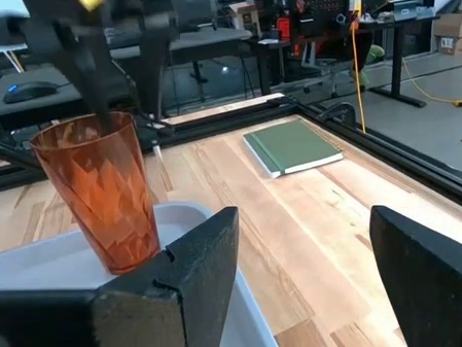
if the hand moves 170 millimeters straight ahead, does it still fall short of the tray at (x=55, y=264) Yep
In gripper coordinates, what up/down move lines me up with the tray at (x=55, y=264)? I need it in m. 0.187 meters down
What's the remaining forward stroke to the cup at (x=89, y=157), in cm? 17.3 centimeters
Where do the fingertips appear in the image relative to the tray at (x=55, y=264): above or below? Above
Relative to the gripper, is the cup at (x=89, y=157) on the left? Yep
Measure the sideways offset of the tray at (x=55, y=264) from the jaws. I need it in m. 0.266 meters to the left
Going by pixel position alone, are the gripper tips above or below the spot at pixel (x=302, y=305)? Above
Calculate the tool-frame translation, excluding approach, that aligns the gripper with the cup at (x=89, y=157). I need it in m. 0.173 meters to the left, 0.041 meters down
